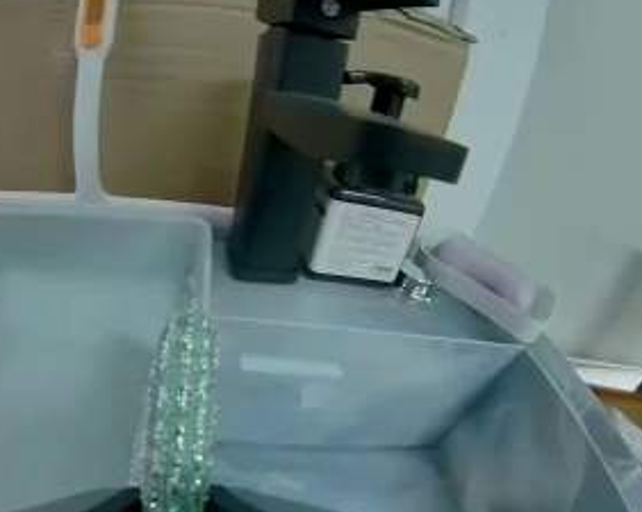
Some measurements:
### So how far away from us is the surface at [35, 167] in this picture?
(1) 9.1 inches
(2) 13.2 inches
1

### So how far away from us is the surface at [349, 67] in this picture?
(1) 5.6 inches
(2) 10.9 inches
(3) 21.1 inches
2

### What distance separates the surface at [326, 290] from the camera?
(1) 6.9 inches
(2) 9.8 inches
2

